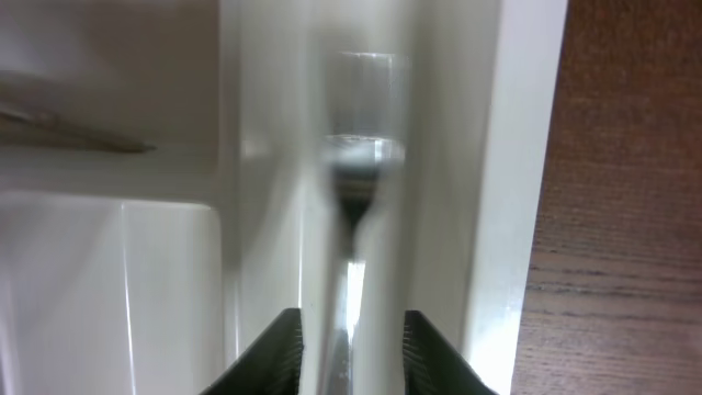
How far does point (146, 234) lie from the point of view of this shot, in mm? Return JSON.
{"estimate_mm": 163}
How far does point (26, 162) lie from the point of view of this shot, in mm? Return JSON.
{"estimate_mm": 132}
How far does point (387, 131) lie from the point of view of this shot, in mm? Return JSON.
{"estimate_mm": 151}
How far does point (119, 350) lie from the point of view of this shot, in mm? Return JSON.
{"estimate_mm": 166}
How far does point (63, 281) lie from the point of view of this shot, in mm? Return JSON.
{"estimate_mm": 137}
How far does point (296, 322) lie from the point of view of this shot, in mm? Return JSON.
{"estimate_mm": 86}
If I'm looking through this camera, how far away is point (121, 206), in mm? Return JSON.
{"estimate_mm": 158}
Tell me how far it is between point (119, 350) and point (26, 162). Measure in mm. Return JSON.
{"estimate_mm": 92}
